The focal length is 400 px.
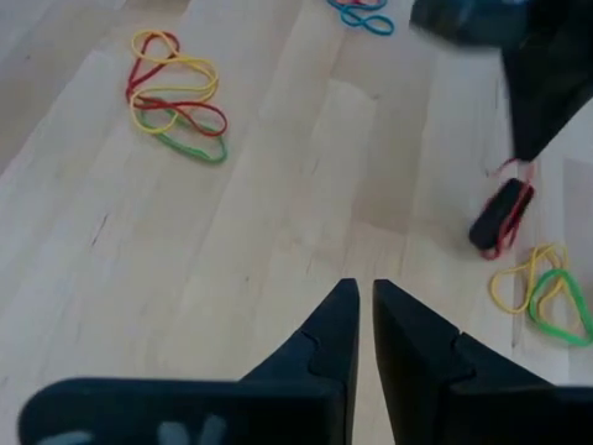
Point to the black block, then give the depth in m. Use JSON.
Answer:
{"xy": [498, 216], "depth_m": 0.305}

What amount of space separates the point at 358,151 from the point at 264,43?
132mm

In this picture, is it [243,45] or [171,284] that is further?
[243,45]

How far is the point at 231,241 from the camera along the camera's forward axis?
28.1 cm

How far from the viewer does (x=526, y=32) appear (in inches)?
7.32

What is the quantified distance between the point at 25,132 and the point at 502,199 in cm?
35.7

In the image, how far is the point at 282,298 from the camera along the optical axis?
27.1 centimetres

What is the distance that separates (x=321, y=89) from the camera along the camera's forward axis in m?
0.35

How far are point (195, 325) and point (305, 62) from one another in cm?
24.5

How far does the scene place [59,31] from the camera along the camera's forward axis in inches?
12.92

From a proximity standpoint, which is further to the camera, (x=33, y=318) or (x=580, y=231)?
(x=580, y=231)

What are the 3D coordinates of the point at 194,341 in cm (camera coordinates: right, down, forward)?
(-6.3, 7.4, 25.1)

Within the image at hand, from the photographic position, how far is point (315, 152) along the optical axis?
32.3cm

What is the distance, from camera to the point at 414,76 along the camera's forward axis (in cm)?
37.8

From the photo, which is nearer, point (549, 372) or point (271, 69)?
point (549, 372)

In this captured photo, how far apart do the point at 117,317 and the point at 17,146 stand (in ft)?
0.47

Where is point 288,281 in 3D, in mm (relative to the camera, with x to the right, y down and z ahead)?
(-5, 40, 277)

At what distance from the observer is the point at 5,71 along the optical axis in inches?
12.02
